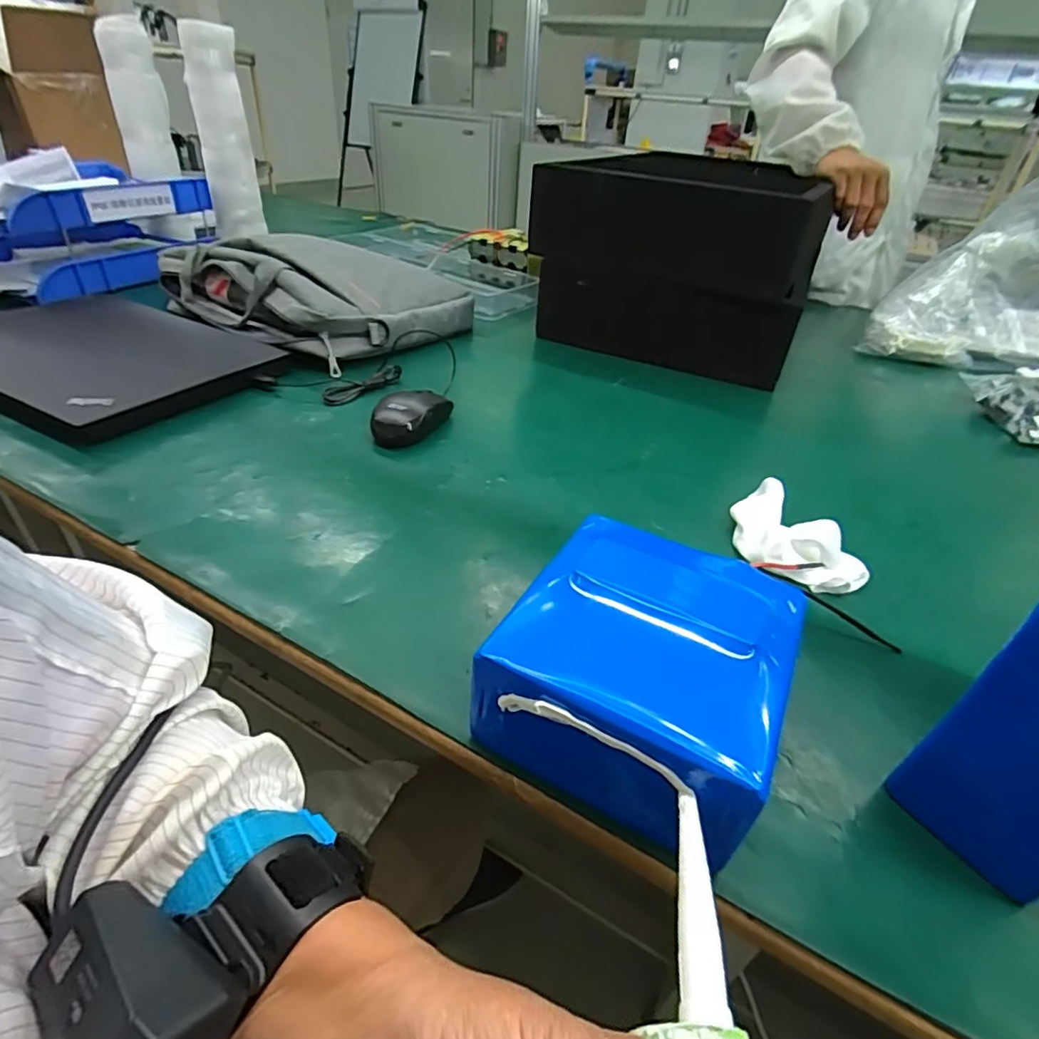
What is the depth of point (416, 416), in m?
0.603
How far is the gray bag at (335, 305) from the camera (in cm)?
84.3
